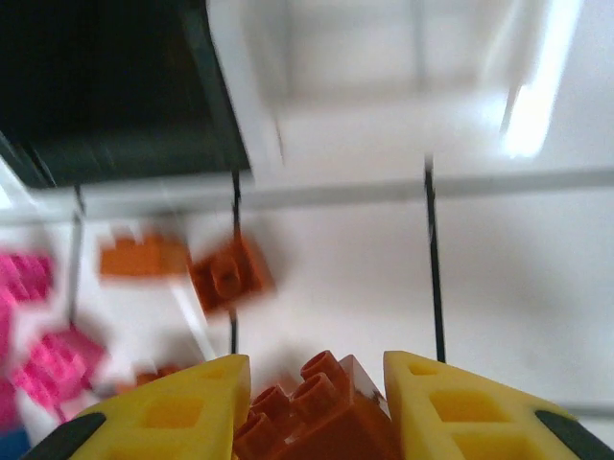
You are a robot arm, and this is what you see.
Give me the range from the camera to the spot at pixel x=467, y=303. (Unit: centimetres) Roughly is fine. 17 centimetres.
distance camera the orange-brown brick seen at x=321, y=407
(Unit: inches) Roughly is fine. 3 inches.
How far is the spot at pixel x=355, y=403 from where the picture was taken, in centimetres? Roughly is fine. 8 centimetres.
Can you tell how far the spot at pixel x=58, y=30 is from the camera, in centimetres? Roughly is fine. 19 centimetres.
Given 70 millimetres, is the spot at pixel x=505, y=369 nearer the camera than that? No.
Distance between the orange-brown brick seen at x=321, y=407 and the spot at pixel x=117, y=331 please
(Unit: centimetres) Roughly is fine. 16 centimetres.
